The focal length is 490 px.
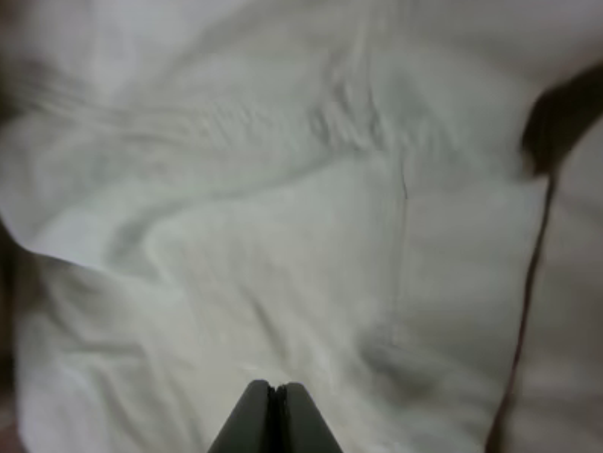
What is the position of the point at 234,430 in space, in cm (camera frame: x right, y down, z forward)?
(-1.0, 2.9, 7.0)

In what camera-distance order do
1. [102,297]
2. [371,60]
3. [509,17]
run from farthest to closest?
[102,297]
[371,60]
[509,17]

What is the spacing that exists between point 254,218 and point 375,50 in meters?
0.066

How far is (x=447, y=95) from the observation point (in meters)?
0.113

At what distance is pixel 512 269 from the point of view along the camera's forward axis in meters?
0.114

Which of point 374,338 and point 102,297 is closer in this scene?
point 374,338

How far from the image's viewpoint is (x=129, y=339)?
21.7cm

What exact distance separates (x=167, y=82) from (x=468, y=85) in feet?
0.350

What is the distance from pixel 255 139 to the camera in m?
0.154

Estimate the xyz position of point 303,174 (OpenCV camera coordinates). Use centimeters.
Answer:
(0.0, -1.5, 14.5)

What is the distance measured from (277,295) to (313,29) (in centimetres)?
8.1

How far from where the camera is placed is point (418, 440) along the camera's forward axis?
135mm

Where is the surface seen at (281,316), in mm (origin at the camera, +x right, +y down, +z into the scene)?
(-7, 30, 161)

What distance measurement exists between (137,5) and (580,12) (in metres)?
0.142

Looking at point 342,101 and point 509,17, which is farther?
point 342,101

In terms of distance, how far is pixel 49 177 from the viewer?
212 mm

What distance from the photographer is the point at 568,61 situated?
97 millimetres

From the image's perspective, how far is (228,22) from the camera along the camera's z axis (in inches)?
5.95

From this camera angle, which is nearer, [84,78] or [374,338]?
[374,338]

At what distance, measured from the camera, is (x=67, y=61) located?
208 mm

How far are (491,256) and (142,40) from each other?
0.458ft

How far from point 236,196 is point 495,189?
0.084 meters

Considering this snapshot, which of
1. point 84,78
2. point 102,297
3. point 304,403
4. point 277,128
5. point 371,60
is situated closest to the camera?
point 304,403
